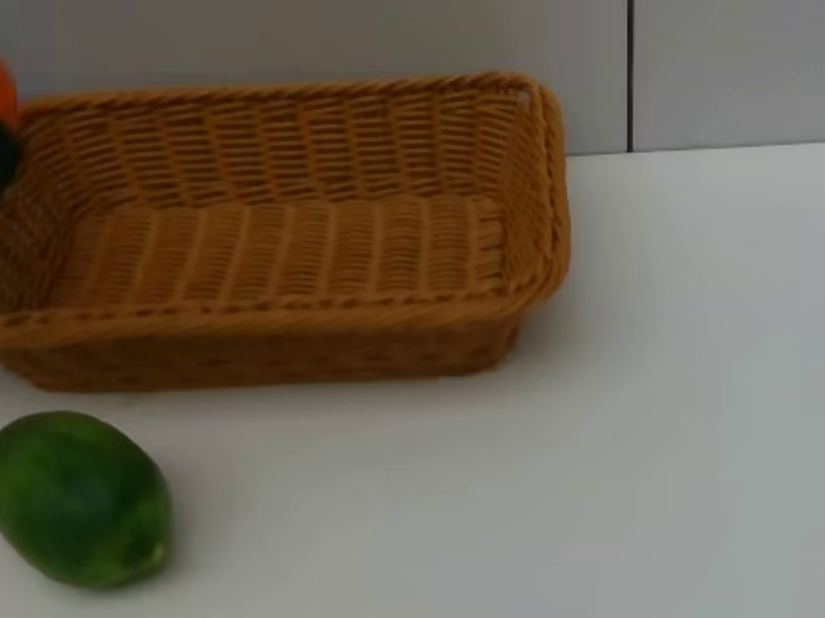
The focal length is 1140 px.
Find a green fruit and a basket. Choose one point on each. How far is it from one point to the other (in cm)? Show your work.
Green fruit: pixel (76, 494), depth ≈ 43.9 cm
Basket: pixel (368, 230), depth ≈ 63.8 cm
Offset in the image plane ≈ 15.9 cm
Depth offset = 63.8 − 43.9 = 19.9 cm
Distance = √(offset in the image plane² + depth offset²) = √(15.9² + 19.9²) = 25.5 cm
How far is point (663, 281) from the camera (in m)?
0.60
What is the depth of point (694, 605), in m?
0.46
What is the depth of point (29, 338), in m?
0.48
